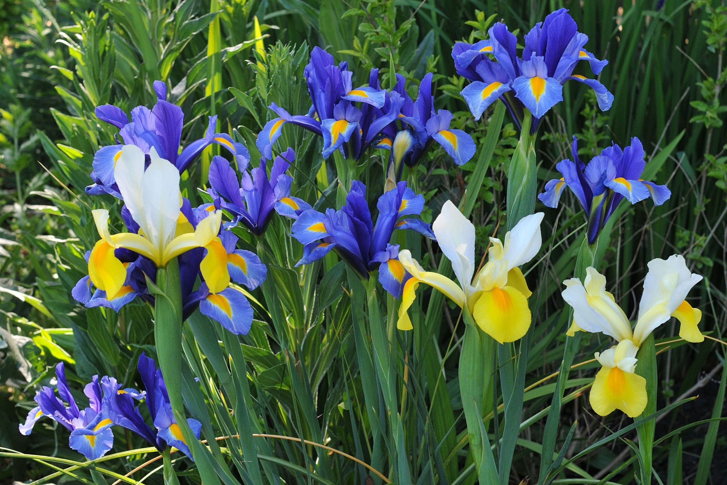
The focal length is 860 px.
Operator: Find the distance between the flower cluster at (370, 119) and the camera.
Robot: 64.5 cm.
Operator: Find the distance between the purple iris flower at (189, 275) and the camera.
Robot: 55.8 cm.
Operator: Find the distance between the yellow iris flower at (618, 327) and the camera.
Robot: 54.6 cm.
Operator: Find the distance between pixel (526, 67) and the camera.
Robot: 59.9 cm.
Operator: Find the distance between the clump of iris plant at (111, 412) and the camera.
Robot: 64.6 cm.
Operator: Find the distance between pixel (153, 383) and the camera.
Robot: 63.9 cm.
